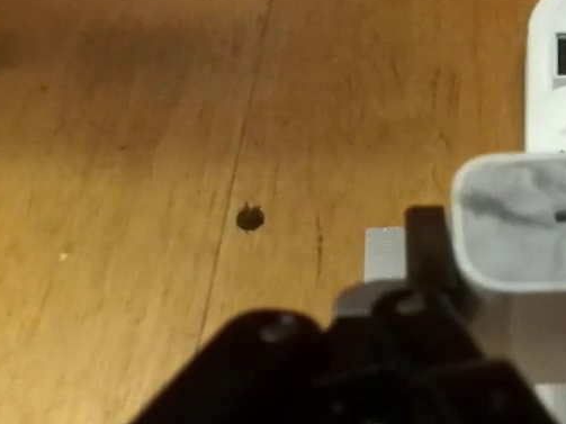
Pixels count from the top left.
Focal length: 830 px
the spot at 18,260 camera distance - 301 mm
the spot at 427,113 camera depth - 284 mm
camera distance difference the spot at 124,1 vs the spot at 442,250 - 209 mm
d(the spot at 442,250, the spot at 18,260) - 197 mm
less depth (the spot at 86,319 vs the spot at 488,270) - the spot at 488,270
the spot at 490,7 depth - 299 mm
true distance the spot at 490,7 to the spot at 86,319 - 178 mm
